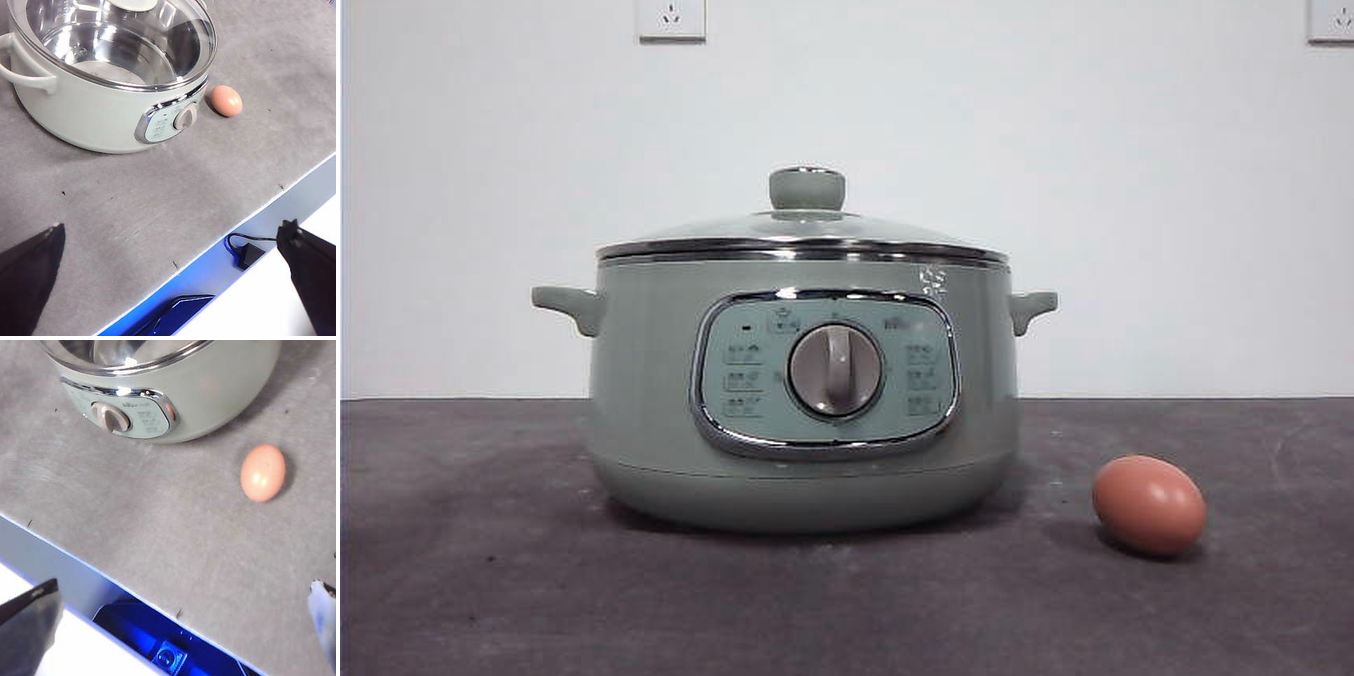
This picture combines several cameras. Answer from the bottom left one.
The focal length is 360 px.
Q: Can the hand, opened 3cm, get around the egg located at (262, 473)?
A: nope
